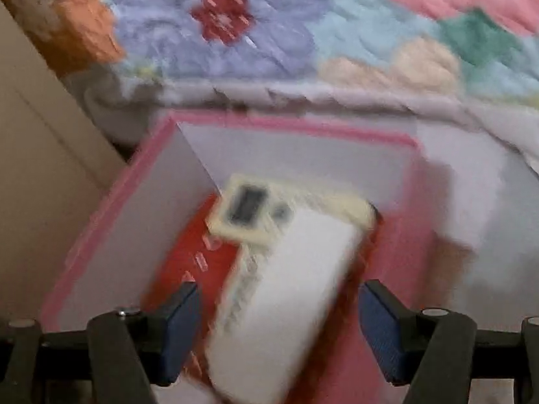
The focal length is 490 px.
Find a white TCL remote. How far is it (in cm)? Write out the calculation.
Location: (272, 311)
Edges: (230, 401), (317, 211)
Size in pixels = √((317 - 230)² + (401 - 211)²) = 209 px
True size ≈ 15.1 cm
Depth = focal length × true size / size in pixels = 490 × 15.1 / 209 = 35.4 cm
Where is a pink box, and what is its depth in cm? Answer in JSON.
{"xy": [193, 150], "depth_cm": 41.9}
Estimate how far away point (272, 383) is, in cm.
31.3
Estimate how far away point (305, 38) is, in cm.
35.0
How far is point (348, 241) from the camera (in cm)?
34.1
